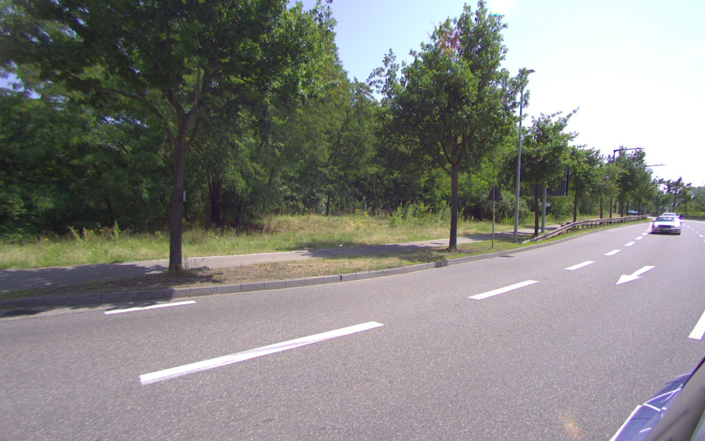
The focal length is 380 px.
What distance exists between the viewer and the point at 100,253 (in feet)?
36.4

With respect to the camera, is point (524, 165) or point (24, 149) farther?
point (524, 165)

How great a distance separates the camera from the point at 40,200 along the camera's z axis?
13.9 metres

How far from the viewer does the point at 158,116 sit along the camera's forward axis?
7772 mm

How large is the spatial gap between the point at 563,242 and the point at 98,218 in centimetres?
2327

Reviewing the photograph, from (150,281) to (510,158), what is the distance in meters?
21.0

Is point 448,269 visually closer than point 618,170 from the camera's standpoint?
Yes

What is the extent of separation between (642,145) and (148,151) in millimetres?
49079

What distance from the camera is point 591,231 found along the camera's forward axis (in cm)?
2966

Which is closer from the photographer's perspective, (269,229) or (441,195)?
(269,229)

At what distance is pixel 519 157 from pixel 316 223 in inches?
503

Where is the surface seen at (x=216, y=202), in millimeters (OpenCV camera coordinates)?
(-7259, -910, 20235)

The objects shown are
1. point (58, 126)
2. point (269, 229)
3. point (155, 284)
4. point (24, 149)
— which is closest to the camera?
point (155, 284)

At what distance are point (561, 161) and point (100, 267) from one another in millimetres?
21721

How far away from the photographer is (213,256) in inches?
461

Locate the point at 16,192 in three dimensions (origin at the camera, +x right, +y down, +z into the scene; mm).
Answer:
(-12128, -952, 13651)

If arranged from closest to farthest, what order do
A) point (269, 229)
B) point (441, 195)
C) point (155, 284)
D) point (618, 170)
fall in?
1. point (155, 284)
2. point (269, 229)
3. point (441, 195)
4. point (618, 170)

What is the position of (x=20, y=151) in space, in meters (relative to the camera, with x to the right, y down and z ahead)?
(-12.14, -2.44, 13.82)

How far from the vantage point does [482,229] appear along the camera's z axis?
87.9ft

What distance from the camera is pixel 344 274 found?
9648 mm

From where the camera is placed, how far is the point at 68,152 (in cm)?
1770

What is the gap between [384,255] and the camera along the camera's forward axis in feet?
41.8

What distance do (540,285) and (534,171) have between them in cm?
1490
